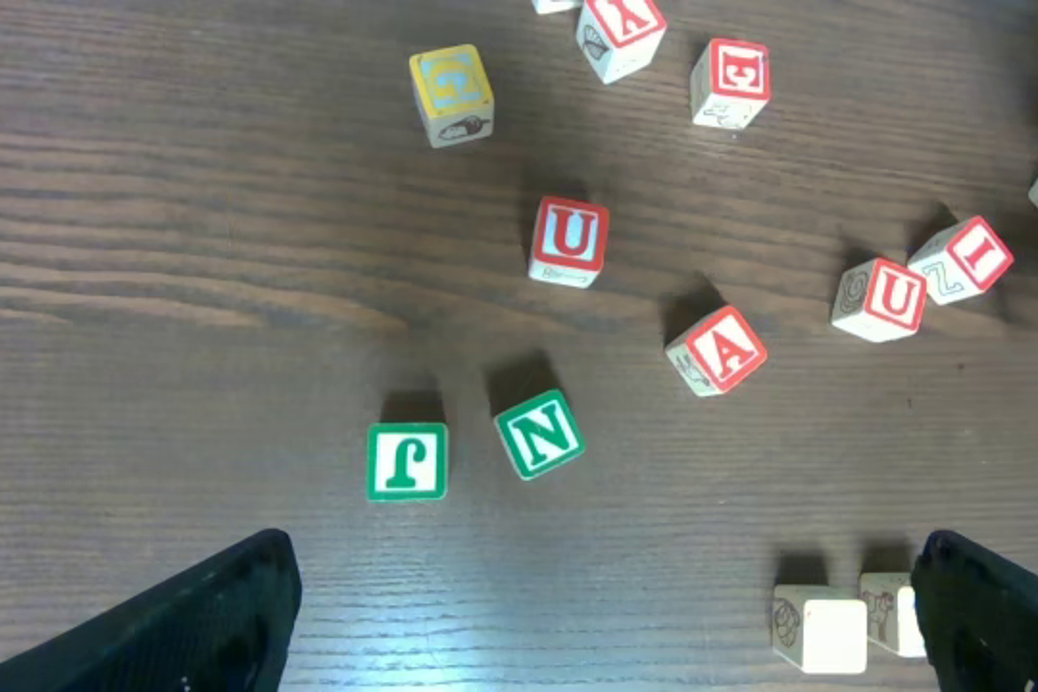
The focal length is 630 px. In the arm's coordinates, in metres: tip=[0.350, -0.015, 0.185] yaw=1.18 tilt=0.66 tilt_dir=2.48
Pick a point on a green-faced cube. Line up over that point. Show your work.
Green-faced cube: at (539, 429)
Where the gripper would land: (507, 496)
Gap right in the picture ≈ 0.010 m
Gap up in the picture ≈ 0.029 m
Picture right, in the arm's axes = (cos(yaw), sin(yaw)) = (cos(1.18), sin(1.18)) = (0.381, 0.925)
Picture up, in the arm's axes = (-sin(yaw), cos(yaw)) = (-0.925, 0.381)
Move = gap right · picture right + gap up · picture up = 0.010 · (0.381, 0.925) + 0.029 · (-0.925, 0.381) = (-0.023, 0.020) m
Target = tip + move = (0.350, -0.015) + (-0.023, 0.020) = (0.327, 0.005) m
Distance to move = √((-0.023)² + 0.020²) = 0.030 m
Lined up to begin with (within 0.02 m)? 0.030 ≥ 0.02, so no
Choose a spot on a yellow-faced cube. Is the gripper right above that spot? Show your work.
Yellow-faced cube: at (452, 89)
Where the gripper would land: (507, 496)
Gap right in the picture ≈ -0.034 m
Gap up in the picture ≈ 0.173 m
Picture right, in the arm's axes = (cos(yaw), sin(yaw)) = (cos(1.18), sin(1.18)) = (0.381, 0.925)
Picture up, in the arm's axes = (-sin(yaw), cos(yaw)) = (-0.925, 0.381)
Move = gap right · picture right + gap up · picture up = -0.034 · (0.381, 0.925) + 0.173 · (-0.925, 0.381) = (-0.173, 0.034) m
Target = tip + move = (0.350, -0.015) + (-0.173, 0.034) = (0.177, 0.019) m
Distance to move = √((-0.173)² + 0.034²) = 0.176 m
Lined up (within 0.02 m)? 0.176 ≥ 0.02, so no
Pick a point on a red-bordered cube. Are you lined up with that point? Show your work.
Red-bordered cube: at (571, 222)
Where the gripper would land: (507, 496)
Gap right in the picture ≈ 0.020 m
Gap up in the picture ≈ 0.119 m
Picture right, in the arm's axes = (cos(yaw), sin(yaw)) = (cos(1.18), sin(1.18)) = (0.381, 0.925)
Picture up, in the arm's axes = (-sin(yaw), cos(yaw)) = (-0.925, 0.381)
Move = gap right · picture right + gap up · picture up = 0.020 · (0.381, 0.925) + 0.119 · (-0.925, 0.381) = (-0.102, 0.064) m
Target = tip + move = (0.350, -0.015) + (-0.102, 0.064) = (0.248, 0.049) m
Distance to move = √((-0.102)² + 0.064²) = 0.120 m
Lined up (within 0.02 m)? 0.120 ≥ 0.02, so no
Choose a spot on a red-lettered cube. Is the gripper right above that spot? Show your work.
Red-lettered cube: at (965, 258)
Where the gripper would land: (507, 496)
Gap right in the picture ≈ 0.220 m
Gap up in the picture ≈ 0.118 m
Picture right, in the arm's axes = (cos(yaw), sin(yaw)) = (cos(1.18), sin(1.18)) = (0.381, 0.925)
Picture up, in the arm's axes = (-sin(yaw), cos(yaw)) = (-0.925, 0.381)
Move = gap right · picture right + gap up · picture up = 0.220 · (0.381, 0.925) + 0.118 · (-0.925, 0.381) = (-0.025, 0.248) m
Target = tip + move = (0.350, -0.015) + (-0.025, 0.248) = (0.325, 0.233) m
Distance to move = √((-0.025)² + 0.248²) = 0.249 m
Lined up (within 0.02 m)? 0.249 ≥ 0.02, so no
